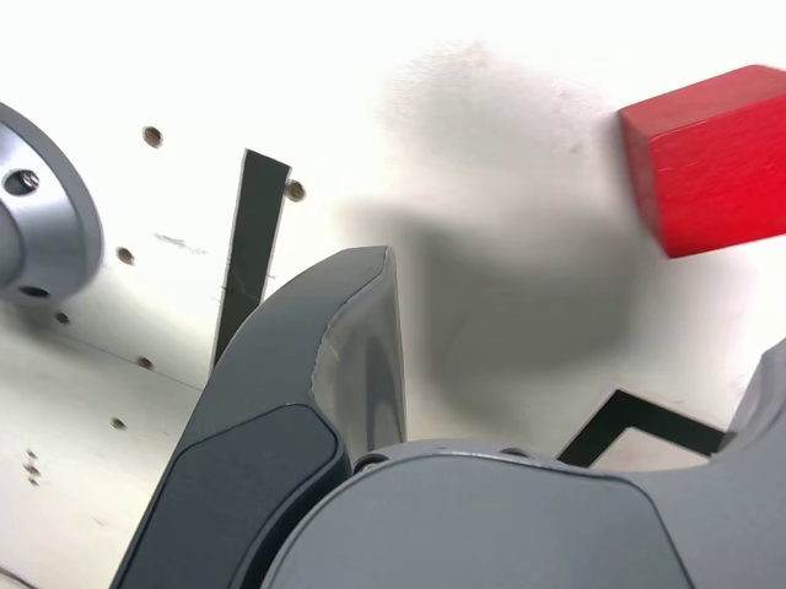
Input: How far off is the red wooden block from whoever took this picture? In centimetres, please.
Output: 12.9
